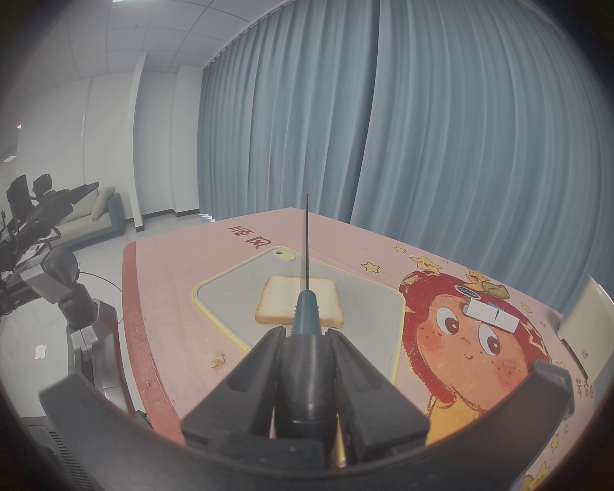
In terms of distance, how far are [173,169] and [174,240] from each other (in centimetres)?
315.7

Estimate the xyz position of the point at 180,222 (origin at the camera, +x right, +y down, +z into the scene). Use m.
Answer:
(-2.203, -0.405, 2.443)

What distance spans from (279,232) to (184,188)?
323.1cm

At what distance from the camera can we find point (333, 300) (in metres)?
0.20

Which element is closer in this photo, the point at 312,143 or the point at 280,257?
the point at 280,257

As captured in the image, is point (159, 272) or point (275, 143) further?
point (275, 143)

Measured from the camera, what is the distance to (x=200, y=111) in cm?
205.9

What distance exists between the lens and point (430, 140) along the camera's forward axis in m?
0.66

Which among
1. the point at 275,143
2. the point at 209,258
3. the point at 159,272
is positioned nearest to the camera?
the point at 159,272

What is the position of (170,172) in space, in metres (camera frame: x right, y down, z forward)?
(-2.462, -1.326, 2.329)

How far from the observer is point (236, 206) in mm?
1939

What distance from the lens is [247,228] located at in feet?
1.39

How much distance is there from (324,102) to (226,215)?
1.87 metres

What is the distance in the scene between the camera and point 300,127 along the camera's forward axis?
1.12 metres

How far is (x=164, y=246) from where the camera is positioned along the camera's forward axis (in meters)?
0.29

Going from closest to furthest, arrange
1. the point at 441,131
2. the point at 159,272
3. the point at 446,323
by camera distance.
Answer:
the point at 446,323 → the point at 159,272 → the point at 441,131

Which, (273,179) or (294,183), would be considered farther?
(273,179)

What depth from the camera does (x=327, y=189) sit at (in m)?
1.10

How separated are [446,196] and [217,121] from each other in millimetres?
2688

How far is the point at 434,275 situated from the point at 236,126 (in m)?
2.19

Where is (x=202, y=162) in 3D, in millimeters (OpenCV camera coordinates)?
(-1758, -1399, 2345)

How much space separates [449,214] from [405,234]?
0.911ft

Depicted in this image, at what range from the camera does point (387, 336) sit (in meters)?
0.16
